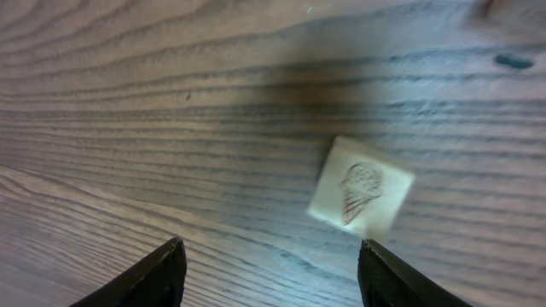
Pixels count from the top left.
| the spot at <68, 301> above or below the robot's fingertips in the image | below |
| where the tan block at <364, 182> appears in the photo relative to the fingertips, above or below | above |
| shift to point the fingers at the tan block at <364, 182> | right: 3.4 centimetres, up: 2.0 centimetres |
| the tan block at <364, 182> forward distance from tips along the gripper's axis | 1.5 centimetres |
